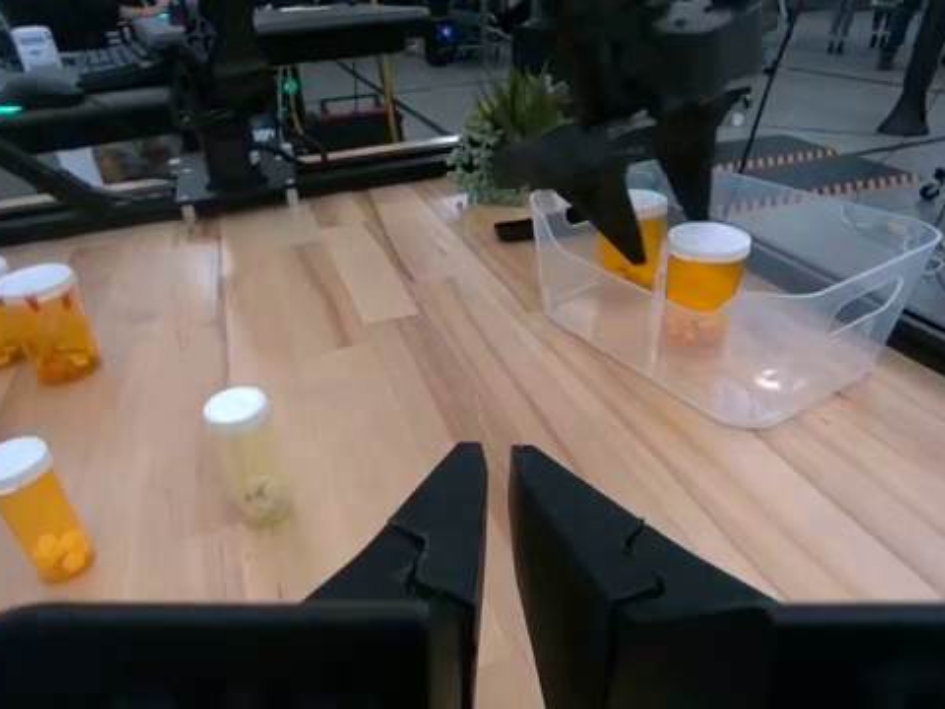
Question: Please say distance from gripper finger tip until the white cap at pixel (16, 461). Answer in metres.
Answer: approx. 0.229 m

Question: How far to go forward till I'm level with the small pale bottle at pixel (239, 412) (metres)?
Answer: approx. 0.150 m

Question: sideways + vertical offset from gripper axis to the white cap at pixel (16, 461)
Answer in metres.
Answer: left by 0.179 m / down by 0.071 m

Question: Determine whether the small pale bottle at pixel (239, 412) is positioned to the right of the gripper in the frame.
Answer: no

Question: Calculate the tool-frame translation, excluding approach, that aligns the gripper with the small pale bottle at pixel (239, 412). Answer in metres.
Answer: left by 0.098 m / down by 0.062 m

